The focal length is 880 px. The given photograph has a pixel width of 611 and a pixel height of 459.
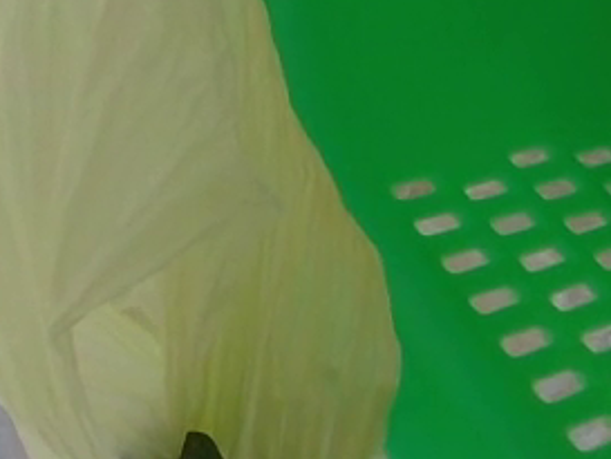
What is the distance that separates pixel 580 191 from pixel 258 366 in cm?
6.4

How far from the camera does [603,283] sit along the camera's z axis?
13.7cm

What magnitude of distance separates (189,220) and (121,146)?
1.2cm

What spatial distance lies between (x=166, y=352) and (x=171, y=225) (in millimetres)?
16

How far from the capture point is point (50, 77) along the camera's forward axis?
0.10m

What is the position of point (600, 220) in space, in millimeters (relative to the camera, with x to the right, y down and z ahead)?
(45, -2, 144)

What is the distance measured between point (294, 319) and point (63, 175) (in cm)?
3.5

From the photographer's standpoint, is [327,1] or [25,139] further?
[327,1]

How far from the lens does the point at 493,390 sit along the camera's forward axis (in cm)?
12.3

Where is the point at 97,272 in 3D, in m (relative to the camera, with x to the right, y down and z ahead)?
(-0.025, 0.005, 0.103)

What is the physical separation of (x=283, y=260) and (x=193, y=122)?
0.02 m

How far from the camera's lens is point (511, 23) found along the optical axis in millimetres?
155

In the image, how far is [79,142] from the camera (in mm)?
104

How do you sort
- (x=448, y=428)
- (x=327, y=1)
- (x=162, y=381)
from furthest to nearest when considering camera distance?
(x=327, y=1) > (x=448, y=428) > (x=162, y=381)

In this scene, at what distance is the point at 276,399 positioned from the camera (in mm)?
113

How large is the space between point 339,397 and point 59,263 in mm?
41

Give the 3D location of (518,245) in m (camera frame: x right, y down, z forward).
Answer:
(0.031, 0.002, 0.138)

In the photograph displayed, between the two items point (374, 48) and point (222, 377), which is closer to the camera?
point (222, 377)

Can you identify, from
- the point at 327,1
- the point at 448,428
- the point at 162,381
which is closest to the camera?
the point at 162,381

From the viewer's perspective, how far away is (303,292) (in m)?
0.12

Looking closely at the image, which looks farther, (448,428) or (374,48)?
(374,48)

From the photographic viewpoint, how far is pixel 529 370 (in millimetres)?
125

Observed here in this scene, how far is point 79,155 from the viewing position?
0.10 m
